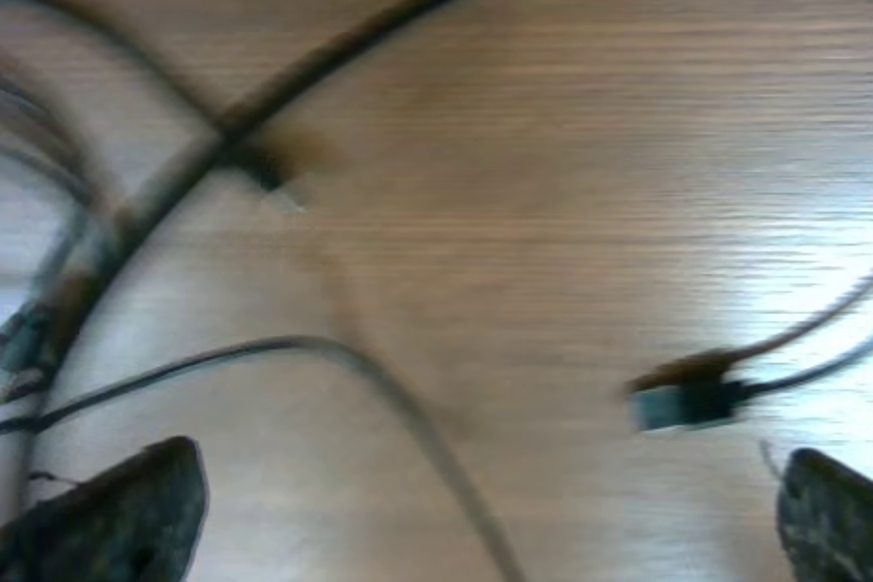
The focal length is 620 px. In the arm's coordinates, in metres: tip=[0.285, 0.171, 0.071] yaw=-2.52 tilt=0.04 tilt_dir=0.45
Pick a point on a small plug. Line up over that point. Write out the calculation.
Small plug: at (684, 395)
Spot straight below the gripper: (509, 256)
Offset right in the picture: about 0.053 m
Offset up in the picture: about -0.045 m
Picture right, in the arm's axes = (cos(yaw), sin(yaw)) = (cos(-2.52), sin(-2.52)) = (-0.813, -0.582)
Picture up, in the arm's axes = (-sin(yaw), cos(yaw)) = (0.582, -0.813)
Move = offset right * picture right + offset up * picture up = 0.053 * (-0.813, -0.582) + (-0.045) * (0.582, -0.813) = (-0.069, 0.006) m
New position = tip + move = (0.285, 0.171) + (-0.069, 0.006) = (0.216, 0.177) m
Distance to move = sqrt((-0.069)^2 + 0.006^2) = 0.069 m
Lined up before the move (within 0.02 m)? 0.069 >= 0.02, so no
